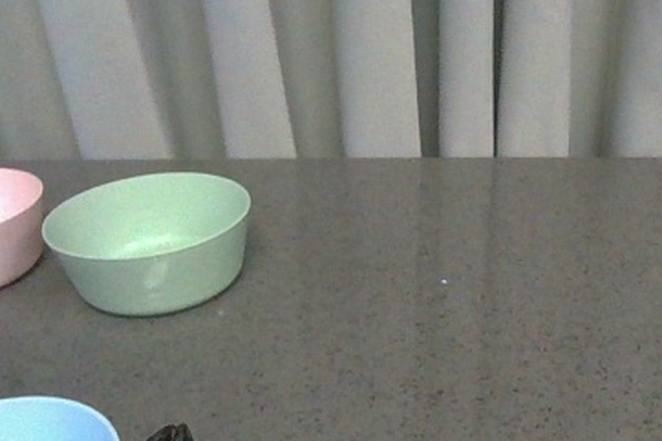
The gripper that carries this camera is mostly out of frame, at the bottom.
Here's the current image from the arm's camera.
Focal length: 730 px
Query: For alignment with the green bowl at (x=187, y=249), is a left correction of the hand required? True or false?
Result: True
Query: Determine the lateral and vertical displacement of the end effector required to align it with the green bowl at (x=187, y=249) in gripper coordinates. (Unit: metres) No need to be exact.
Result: left: 0.13, down: 0.11
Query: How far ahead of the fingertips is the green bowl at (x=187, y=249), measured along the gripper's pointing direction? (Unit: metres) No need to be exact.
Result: 0.27
